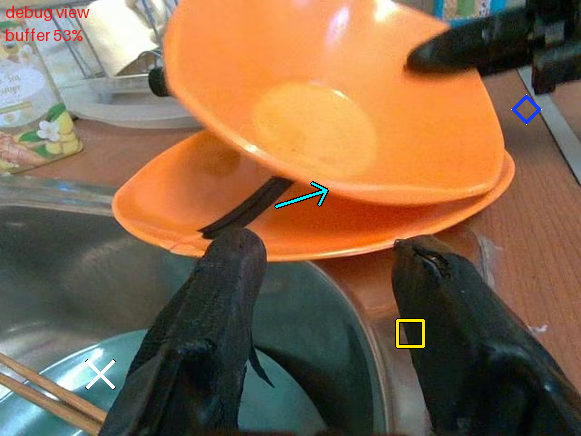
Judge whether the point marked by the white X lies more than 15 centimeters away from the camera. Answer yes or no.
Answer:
Yes
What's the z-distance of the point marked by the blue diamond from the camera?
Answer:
33.2 centimeters
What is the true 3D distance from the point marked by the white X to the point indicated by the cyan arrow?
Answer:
24.4 centimeters
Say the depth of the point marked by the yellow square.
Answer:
8.9 centimeters
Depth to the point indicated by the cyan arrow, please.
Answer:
14.3 centimeters
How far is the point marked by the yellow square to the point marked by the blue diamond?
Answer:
33.1 centimeters
